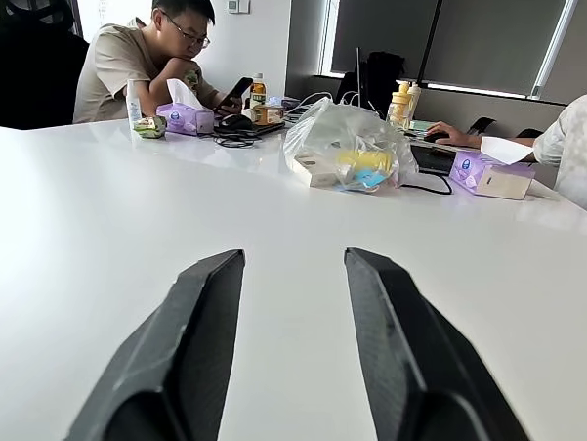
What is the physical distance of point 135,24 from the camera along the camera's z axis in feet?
3.491

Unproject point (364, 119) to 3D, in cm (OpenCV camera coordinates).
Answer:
(13.3, -18.6, 56.3)

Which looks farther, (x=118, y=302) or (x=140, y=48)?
(x=140, y=48)

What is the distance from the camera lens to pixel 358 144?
21.92 inches

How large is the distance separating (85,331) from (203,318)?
0.178 meters

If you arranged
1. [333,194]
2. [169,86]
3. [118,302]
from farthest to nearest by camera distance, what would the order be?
[169,86]
[333,194]
[118,302]

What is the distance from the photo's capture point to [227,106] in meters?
1.025

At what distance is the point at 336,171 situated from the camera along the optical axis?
0.525m

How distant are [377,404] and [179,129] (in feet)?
2.776

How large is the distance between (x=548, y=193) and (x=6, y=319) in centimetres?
89.8

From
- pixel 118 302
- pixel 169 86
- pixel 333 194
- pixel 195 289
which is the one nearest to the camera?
pixel 195 289

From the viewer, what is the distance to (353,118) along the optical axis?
55.1 centimetres

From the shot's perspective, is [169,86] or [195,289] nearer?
[195,289]

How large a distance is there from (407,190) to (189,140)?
51.5cm

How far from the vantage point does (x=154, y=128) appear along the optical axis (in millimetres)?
710

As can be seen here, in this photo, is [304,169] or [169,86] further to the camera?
[169,86]

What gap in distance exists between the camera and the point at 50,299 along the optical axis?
21.2cm

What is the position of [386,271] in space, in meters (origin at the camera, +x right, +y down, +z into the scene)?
(0.023, 0.013, 0.073)

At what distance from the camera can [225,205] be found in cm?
40.2

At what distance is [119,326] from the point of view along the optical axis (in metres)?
0.197

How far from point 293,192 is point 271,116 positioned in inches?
22.24

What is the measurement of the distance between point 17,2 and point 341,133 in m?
1.348

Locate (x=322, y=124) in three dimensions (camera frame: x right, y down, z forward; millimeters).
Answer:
(51, -164, 522)
